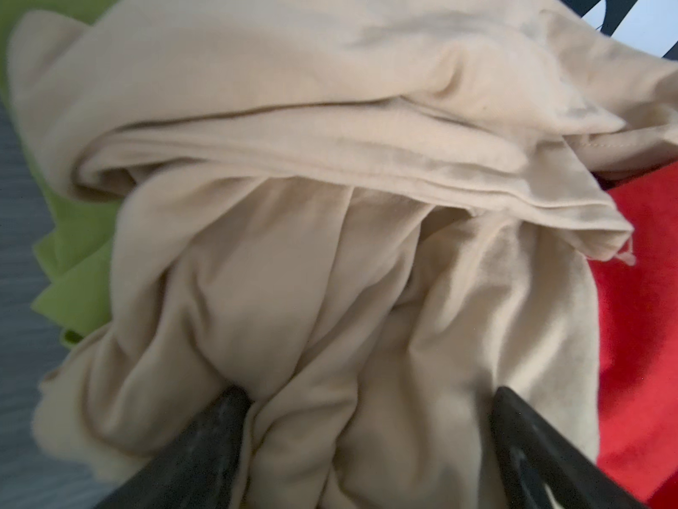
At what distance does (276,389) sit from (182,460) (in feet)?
0.078

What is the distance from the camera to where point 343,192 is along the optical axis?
3.25 inches

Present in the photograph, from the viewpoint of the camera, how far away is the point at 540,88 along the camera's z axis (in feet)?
0.299

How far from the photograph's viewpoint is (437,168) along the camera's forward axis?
0.269ft

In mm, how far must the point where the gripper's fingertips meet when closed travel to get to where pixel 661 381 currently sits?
113

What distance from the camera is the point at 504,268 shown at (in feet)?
0.310

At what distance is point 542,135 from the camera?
99 mm

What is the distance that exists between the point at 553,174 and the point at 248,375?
11.7 cm

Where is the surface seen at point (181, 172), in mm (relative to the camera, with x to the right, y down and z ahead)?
(-38, -19, 72)

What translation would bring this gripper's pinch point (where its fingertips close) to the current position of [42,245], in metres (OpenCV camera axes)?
(-0.115, -0.051, 0.018)

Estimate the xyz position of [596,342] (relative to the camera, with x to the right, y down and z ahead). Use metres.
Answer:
(0.087, 0.028, 0.089)

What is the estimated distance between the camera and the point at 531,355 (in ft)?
0.289

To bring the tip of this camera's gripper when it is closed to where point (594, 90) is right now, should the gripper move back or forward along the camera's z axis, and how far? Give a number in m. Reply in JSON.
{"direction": "forward", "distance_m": 0.018}

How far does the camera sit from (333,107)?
74 millimetres

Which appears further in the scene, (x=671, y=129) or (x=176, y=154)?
(x=671, y=129)

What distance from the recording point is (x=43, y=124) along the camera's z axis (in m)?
0.074

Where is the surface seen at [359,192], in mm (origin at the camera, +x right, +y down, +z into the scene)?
(7, -18, 86)

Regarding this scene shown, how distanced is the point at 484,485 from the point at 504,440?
13 millimetres

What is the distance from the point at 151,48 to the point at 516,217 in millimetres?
116

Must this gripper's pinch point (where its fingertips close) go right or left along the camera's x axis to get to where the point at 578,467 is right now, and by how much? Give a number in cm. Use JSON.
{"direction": "right", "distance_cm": 4.3}

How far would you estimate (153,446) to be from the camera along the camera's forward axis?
82 millimetres

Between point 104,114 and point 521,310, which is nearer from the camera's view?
point 104,114

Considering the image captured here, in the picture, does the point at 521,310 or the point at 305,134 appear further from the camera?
the point at 521,310

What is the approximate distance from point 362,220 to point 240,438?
0.217ft

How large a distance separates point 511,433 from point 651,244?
0.095 meters
